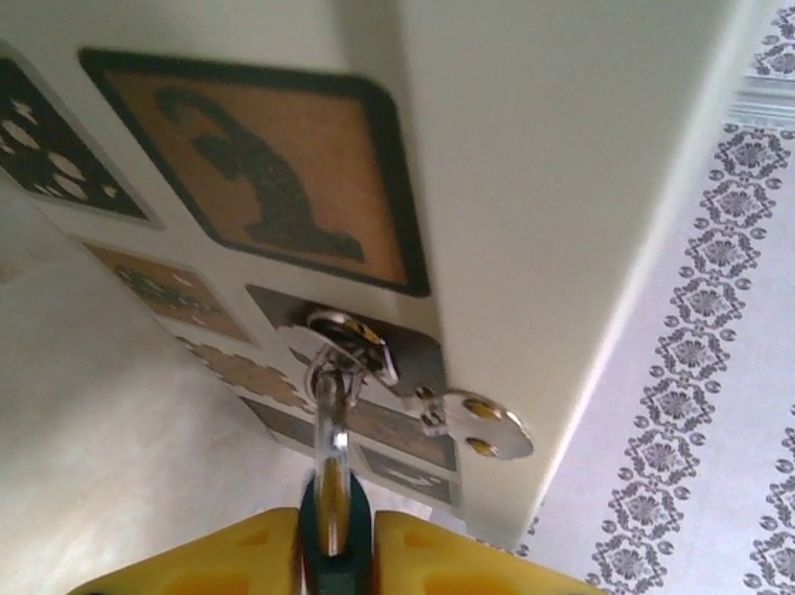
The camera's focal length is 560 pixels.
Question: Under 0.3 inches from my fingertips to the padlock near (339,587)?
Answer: nope

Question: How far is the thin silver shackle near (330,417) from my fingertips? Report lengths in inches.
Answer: 1.2 inches

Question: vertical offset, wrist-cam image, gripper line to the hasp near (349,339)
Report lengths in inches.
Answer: up 1.5 inches

